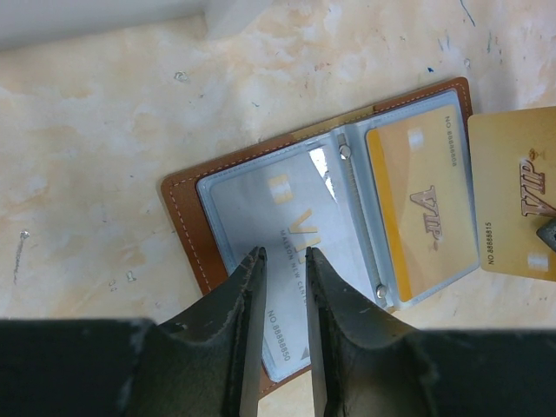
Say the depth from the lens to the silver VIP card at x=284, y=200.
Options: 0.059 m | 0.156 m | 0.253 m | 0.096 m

0.156 m

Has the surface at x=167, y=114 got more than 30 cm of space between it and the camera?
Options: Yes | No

No

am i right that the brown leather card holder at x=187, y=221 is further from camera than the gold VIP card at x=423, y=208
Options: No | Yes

No

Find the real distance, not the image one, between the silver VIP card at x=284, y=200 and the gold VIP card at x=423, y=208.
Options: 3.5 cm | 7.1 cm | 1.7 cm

7.1 cm

